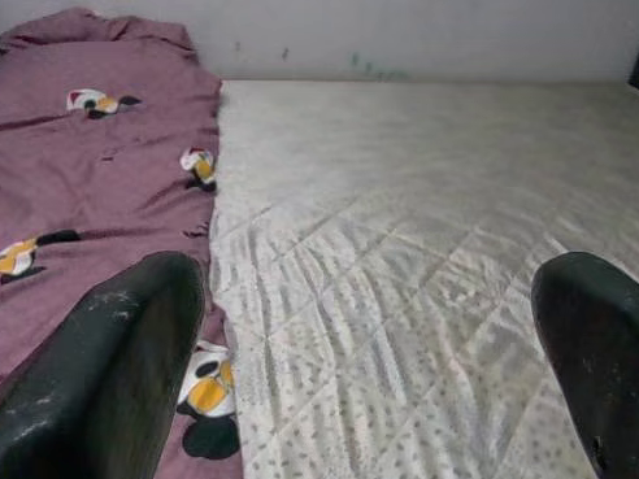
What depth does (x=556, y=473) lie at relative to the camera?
482 mm

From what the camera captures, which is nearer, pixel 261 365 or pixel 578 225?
pixel 261 365

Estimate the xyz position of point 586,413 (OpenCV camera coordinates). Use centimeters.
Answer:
(4.2, 2.8, 8.2)

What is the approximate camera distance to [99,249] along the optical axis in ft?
2.233

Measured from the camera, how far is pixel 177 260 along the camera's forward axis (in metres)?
0.094

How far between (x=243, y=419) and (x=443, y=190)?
1.844 ft

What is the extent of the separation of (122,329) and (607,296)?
6.9 centimetres

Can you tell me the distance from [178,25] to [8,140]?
0.494 meters

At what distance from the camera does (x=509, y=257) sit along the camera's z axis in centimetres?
76.4

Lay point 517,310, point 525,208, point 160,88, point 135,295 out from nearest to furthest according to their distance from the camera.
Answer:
point 135,295
point 517,310
point 525,208
point 160,88

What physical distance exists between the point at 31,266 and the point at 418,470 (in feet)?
1.661

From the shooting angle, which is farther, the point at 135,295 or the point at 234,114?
the point at 234,114

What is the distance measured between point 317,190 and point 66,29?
27.51 inches

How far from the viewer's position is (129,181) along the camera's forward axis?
0.823 metres

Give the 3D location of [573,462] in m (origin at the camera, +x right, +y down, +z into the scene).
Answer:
(0.243, 0.214, 0.492)

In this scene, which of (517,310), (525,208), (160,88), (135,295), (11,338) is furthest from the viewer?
(160,88)

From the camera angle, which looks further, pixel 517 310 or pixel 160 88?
pixel 160 88

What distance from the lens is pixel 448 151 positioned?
41.64 inches

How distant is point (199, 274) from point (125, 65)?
3.747 ft

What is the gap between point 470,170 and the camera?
99.0 cm

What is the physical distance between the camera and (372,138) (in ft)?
3.550

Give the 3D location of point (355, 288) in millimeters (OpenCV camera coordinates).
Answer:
(47, 64, 688)

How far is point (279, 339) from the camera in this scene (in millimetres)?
609
